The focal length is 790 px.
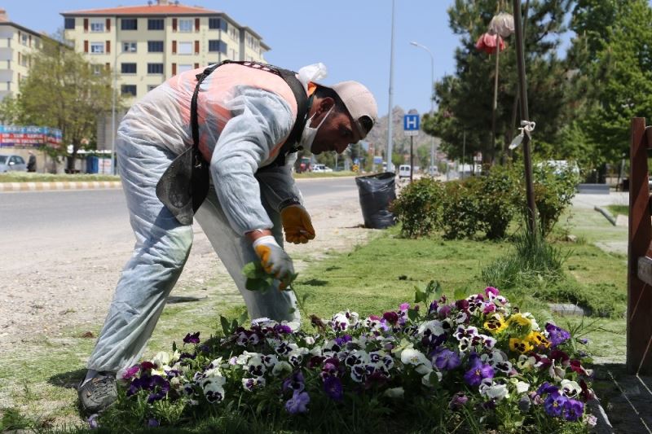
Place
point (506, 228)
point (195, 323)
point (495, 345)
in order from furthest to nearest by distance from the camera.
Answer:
point (506, 228), point (195, 323), point (495, 345)

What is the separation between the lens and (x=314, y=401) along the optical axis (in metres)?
3.08

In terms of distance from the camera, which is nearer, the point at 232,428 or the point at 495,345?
the point at 232,428

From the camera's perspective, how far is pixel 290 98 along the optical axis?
129 inches

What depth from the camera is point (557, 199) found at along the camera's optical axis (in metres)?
11.3

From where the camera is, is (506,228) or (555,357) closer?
(555,357)

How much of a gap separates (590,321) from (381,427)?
10.1 ft

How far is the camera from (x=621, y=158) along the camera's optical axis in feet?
147

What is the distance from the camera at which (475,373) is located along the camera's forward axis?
10.1ft

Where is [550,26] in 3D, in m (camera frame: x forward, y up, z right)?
(26.09, 6.32, 7.45)

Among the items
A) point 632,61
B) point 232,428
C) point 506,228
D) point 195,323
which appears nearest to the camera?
point 232,428

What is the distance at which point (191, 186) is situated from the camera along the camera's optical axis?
348 cm

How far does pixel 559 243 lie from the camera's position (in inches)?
460

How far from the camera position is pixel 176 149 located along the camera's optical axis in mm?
3561

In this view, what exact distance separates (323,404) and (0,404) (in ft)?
4.76

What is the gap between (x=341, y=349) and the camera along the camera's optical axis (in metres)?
3.41

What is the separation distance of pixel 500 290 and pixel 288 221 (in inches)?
124

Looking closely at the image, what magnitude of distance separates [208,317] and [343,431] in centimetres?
275

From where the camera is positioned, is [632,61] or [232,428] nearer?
[232,428]

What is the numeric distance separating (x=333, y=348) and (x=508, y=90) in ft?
73.4

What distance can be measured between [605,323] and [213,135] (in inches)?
133

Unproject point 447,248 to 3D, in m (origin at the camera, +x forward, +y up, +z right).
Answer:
(10.43, -0.42, 1.61)

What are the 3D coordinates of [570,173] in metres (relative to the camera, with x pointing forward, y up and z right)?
(12.40, 0.68, 3.86)
